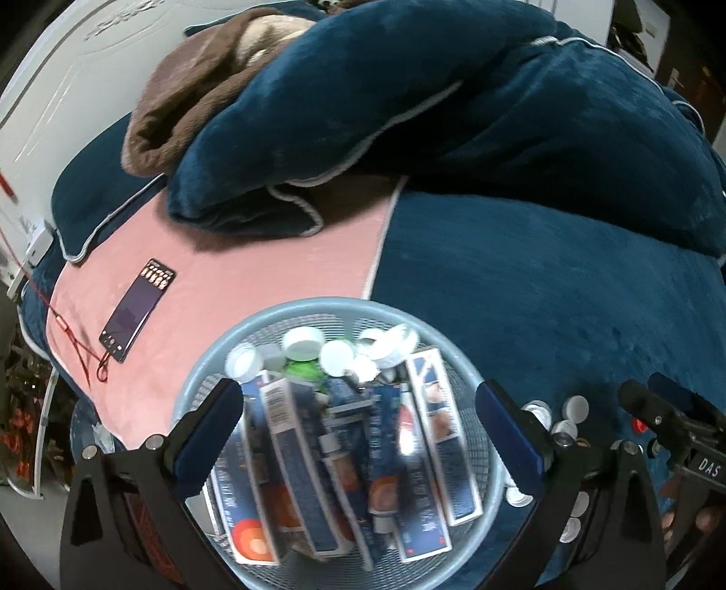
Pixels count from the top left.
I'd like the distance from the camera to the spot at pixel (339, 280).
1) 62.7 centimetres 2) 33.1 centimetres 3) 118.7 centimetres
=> 2
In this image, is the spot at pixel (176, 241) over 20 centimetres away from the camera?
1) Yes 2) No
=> 1
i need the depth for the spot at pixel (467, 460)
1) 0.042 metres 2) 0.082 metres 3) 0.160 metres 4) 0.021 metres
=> 3
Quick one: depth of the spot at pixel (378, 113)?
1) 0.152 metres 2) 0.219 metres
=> 2
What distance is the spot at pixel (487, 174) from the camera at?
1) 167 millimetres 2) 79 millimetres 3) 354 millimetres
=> 3
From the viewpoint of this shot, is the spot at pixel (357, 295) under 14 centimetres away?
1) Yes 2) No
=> 2
